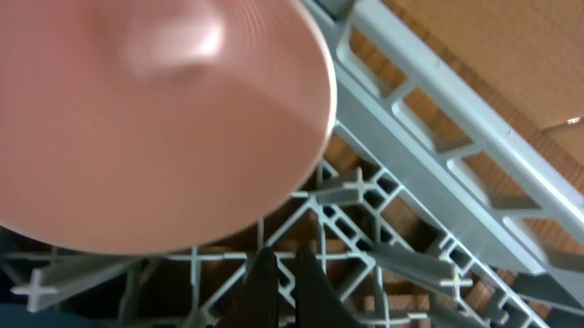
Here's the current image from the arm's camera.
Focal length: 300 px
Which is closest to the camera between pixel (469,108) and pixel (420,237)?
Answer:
Pixel (469,108)
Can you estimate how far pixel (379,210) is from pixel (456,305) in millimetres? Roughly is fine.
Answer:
Roughly 83 millimeters
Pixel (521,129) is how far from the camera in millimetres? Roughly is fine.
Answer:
Roughly 233 millimeters
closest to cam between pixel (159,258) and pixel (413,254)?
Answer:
Pixel (413,254)
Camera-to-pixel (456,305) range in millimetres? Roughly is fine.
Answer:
Roughly 194 millimeters
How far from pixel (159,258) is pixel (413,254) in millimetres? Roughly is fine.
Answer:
Roughly 148 millimeters
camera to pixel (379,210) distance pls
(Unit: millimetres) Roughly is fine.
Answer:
Roughly 191 millimeters
